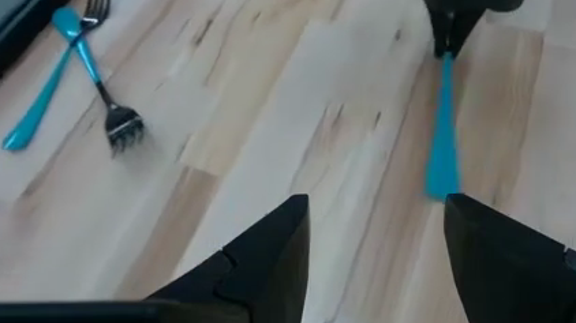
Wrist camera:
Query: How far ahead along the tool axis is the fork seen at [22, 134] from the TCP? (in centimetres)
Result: about 21.0 cm
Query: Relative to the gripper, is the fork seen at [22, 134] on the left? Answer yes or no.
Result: yes
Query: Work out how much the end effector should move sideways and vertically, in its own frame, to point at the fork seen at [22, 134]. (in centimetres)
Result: left: 24.5 cm, down: 5.3 cm
